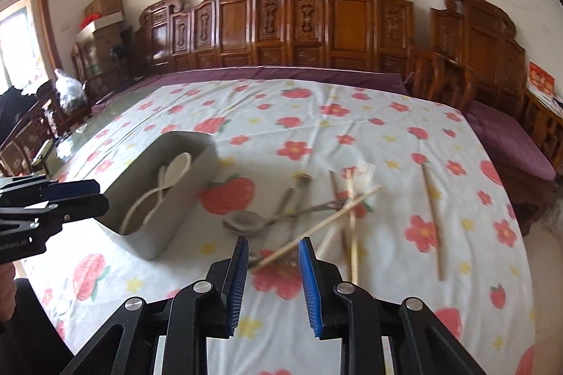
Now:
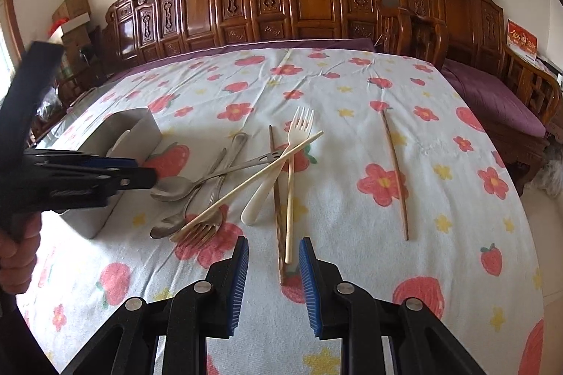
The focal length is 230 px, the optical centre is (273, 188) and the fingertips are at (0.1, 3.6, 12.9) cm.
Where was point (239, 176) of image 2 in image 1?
[309, 218]
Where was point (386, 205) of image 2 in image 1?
[425, 251]
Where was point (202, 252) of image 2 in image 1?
[281, 285]
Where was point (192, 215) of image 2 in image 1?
[268, 251]
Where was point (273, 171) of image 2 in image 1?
[341, 218]
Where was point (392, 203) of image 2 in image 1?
[430, 250]
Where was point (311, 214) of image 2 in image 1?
[370, 257]
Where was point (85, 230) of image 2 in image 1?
[147, 252]
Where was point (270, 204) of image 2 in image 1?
[338, 246]
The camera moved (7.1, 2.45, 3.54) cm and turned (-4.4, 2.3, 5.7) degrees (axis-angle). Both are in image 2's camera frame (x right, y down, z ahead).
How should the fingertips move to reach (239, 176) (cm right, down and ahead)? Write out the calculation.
Match in image 1: (309, 218)
Lens distortion: small
Without the rotation = (309, 218) rotated by (4.4, -2.3, -5.7) degrees = (301, 197)
Disparity in x = 301 - 239 = 62 px
Pixels from centre = 301 - 273 = 28 px
Depth = (focal length * move right - pixels from centre * move ahead) / disparity = (230 * 7.1 - 28 * 3.54) / 62 = (1633 - 99.12) / 62 = 1533.88 / 62 = 24.7 cm
Right of the camera = (x - centre x) * depth / focal length = (239 - 273) * 24.7 / 230 = -3.7 cm
Down from the camera = (y - centre y) * depth / focal length = (176 - 188) * 24.7 / 230 = -1.3 cm
From the fingertips = (right, down, depth) - fingertips = (-3.7, -1.3, 24.7) - (0.1, 3.6, 12.9) = (-3.8, -4.9, 11.8) cm
Between the fingers? no
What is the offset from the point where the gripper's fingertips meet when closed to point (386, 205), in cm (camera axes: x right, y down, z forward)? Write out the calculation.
Match in image 1: (425, 251)
Lens distortion: too large to triangulate
Estimated depth: about 19.9 cm
Right of the camera: about 10.7 cm
Down from the camera: about 1.6 cm
From the fingertips = (right, down, depth) - fingertips = (10.7, 1.6, 19.9) - (0.1, 3.6, 12.9) = (10.6, -2.0, 7.0) cm
Between the fingers? no
